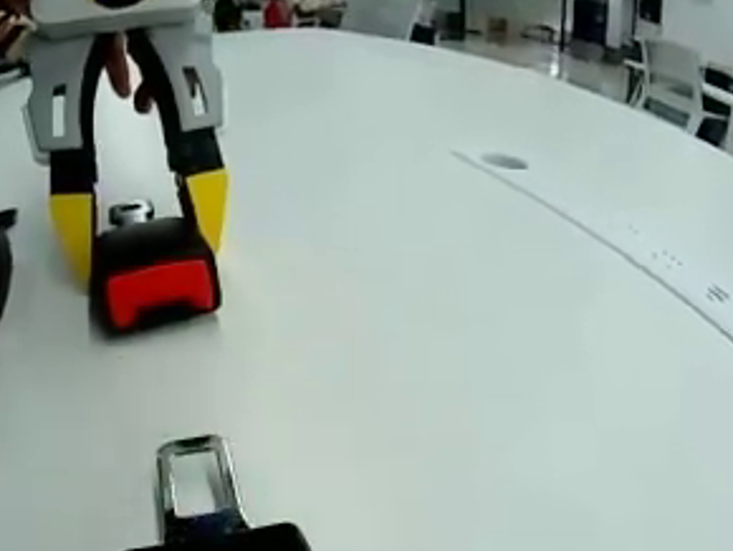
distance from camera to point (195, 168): 25 cm
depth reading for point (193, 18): 23 cm
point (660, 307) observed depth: 28 cm
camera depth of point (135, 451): 16 cm
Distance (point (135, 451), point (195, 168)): 15 cm
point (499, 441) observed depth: 18 cm
